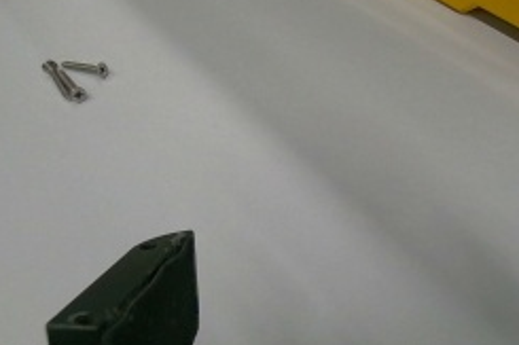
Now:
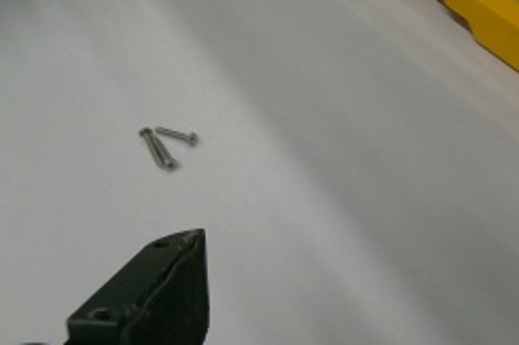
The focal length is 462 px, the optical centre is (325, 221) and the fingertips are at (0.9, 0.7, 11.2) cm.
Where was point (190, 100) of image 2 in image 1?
[100, 35]
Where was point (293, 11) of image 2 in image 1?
out of view
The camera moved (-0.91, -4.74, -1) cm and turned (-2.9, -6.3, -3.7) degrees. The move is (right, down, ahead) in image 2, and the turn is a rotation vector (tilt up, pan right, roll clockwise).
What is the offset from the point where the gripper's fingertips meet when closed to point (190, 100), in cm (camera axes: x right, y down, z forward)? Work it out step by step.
Match in image 1: (100, 35)
Lens distortion: small
Without the rotation = (100, 35) rotated by (2.9, 6.3, 3.7) degrees = (168, 4)
Shift in y = 4 - 100 = -96 px
Pixels from centre = 4 - 221 = -217 px
Depth = (focal length · move down - pixels from centre · move ahead) / shift = (462 · (-4.74) - (-217) · (-1)) / (-96) = (-2189.88 - 217) / (-96) = -2406.88 / (-96) = 25.1 cm
Right of the camera = (x - centre x) · depth / focal length = (190 - 325) · 25.1 / 462 = -7.3 cm
Down from the camera = (y - centre y) · depth / focal length = (100 - 221) · 25.1 / 462 = -6.6 cm
From the fingertips = (right, down, depth) - fingertips = (-7.3, -6.6, 25.1) - (0.9, 0.7, 11.2) = (-8.2, -7.3, 13.9) cm
Between the fingers? no
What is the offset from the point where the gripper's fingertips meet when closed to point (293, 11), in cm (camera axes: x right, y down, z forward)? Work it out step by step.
Match in image 1: out of view, so can't triangulate
Estimated depth ≈ 27.9 cm
Right of the camera = (x - centre x) · depth / focal length = (293 - 325) · 27.9 / 462 = -1.9 cm
Down from the camera = (y - centre y) · depth / focal length = (11 - 221) · 27.9 / 462 = -12.7 cm
From the fingertips = (right, down, depth) - fingertips = (-1.9, -12.7, 27.9) - (0.9, 0.7, 11.2) = (-2.8, -13.4, 16.7) cm
Between the fingers? no
